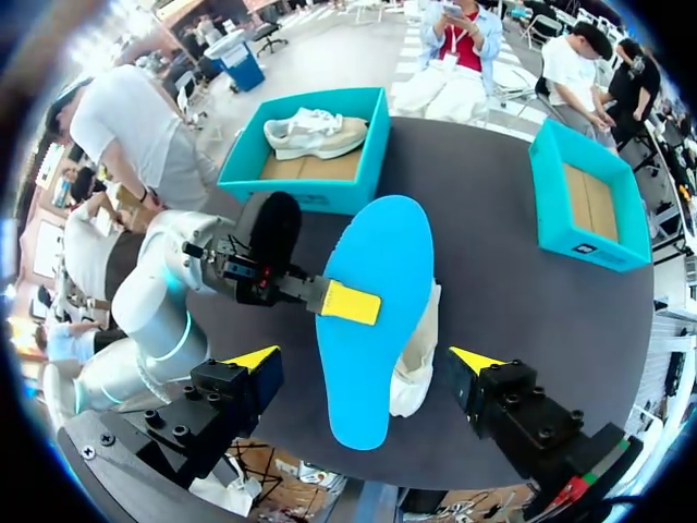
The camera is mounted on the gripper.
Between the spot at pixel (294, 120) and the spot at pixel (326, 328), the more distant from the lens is the spot at pixel (294, 120).
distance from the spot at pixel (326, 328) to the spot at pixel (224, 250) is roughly 11.5 cm
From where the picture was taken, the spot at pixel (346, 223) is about 51.8 cm away.
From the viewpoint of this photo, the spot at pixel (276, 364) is 9.7 cm away.
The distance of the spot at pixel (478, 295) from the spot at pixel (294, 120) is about 60.7 cm.
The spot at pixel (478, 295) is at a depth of 43.5 cm.
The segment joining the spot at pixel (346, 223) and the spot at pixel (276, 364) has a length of 44.6 cm.
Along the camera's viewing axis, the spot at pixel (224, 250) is 17.9 cm out.
